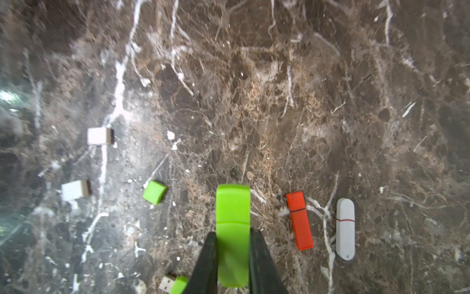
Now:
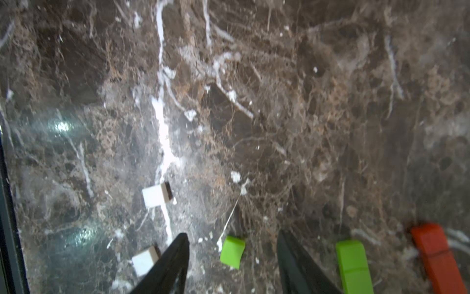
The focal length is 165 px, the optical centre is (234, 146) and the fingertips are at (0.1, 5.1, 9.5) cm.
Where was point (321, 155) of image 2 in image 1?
[236, 132]
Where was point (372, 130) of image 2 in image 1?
[272, 122]
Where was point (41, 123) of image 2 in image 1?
[6, 55]
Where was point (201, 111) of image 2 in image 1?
[154, 81]
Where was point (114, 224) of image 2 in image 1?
[53, 155]
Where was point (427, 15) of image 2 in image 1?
[312, 60]
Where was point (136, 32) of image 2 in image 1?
[116, 12]
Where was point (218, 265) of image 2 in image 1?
[140, 203]
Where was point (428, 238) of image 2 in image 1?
[293, 199]
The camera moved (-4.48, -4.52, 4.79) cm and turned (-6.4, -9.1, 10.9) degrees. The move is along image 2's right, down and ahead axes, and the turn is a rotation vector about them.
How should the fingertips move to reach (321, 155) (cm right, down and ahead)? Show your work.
Same point in image 1: (236, 132)
Lens distortion: small
Without the rotation = (236, 132) rotated by (6.4, 9.1, -10.9) degrees = (258, 110)
Disparity in x = 258 - 321 = -63 px
Pixels from centre = 258 - 234 = 24 px
Depth = (focal length · move right - pixels from centre · move ahead) / disparity = (165 · (-4.48) - 24 · 4.79) / (-63) = (-739.2 - 114.96) / (-63) = -854.16 / (-63) = 13.6 cm
Right of the camera = (x - centre x) · depth / focal length = (321 - 234) · 13.6 / 165 = 7.2 cm
Down from the camera = (y - centre y) · depth / focal length = (155 - 146) · 13.6 / 165 = 0.7 cm
From the fingertips = (right, down, depth) - fingertips = (7.2, 0.7, 13.6) - (0.1, 5.1, 9.5) = (7.1, -4.4, 4.1) cm
Is that point where the fingertips would close? no
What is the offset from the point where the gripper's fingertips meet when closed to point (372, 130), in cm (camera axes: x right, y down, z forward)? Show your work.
Same point in image 1: (272, 122)
Lens distortion: small
Without the rotation = (272, 122) rotated by (6.4, 9.1, -10.9) degrees = (295, 91)
Disparity in x = 295 - 372 = -77 px
Pixels from centre = 295 - 234 = 61 px
Depth = (focal length · move right - pixels from centre · move ahead) / disparity = (165 · (-4.48) - 61 · 4.79) / (-77) = (-739.2 - 292.19) / (-77) = -1031.39 / (-77) = 13.4 cm
Right of the camera = (x - centre x) · depth / focal length = (372 - 234) · 13.4 / 165 = 11.2 cm
Down from the camera = (y - centre y) · depth / focal length = (130 - 146) · 13.4 / 165 = -1.3 cm
From the fingertips = (right, down, depth) - fingertips = (11.2, -1.3, 13.4) - (0.1, 5.1, 9.5) = (11.1, -6.4, 3.9) cm
Is that point where the fingertips would close? no
